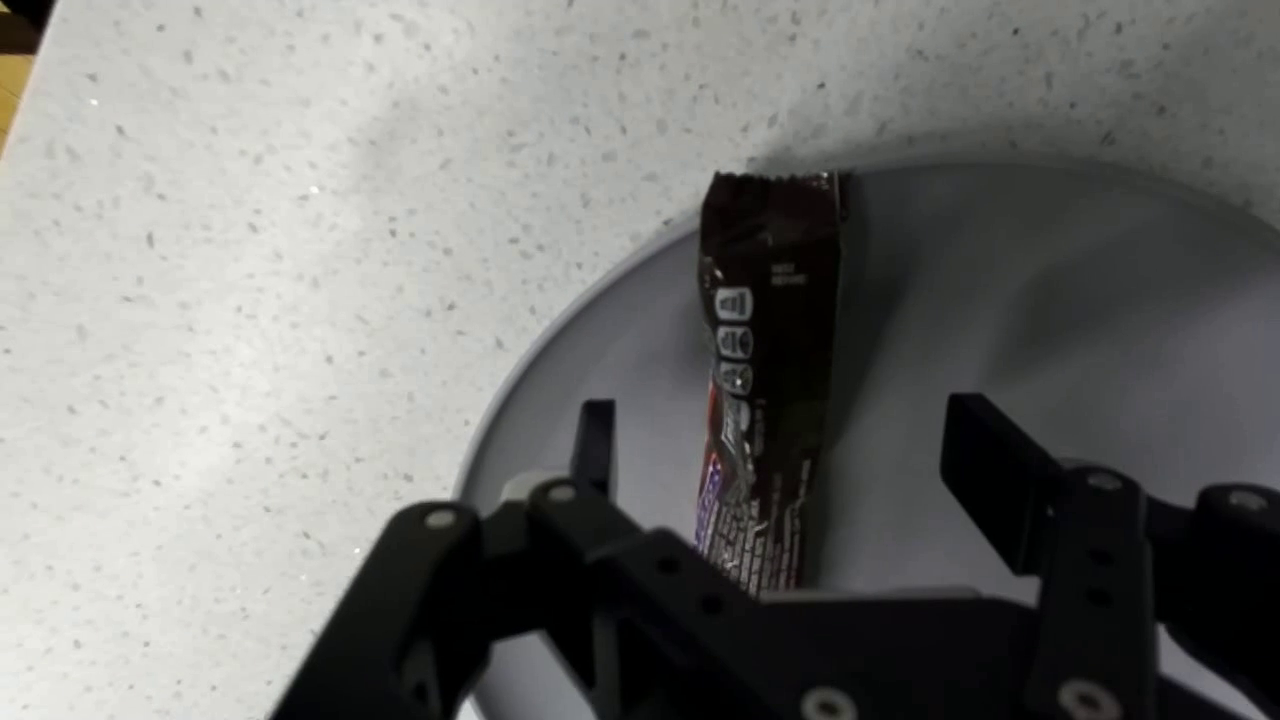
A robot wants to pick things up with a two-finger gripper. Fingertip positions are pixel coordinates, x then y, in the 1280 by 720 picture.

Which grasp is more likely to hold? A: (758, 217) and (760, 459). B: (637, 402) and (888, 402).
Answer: B

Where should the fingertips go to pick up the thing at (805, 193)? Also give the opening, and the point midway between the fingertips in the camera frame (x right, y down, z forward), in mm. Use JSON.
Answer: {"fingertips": [[676, 363], [861, 372]], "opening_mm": 47, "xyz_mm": [31, 4, 185]}

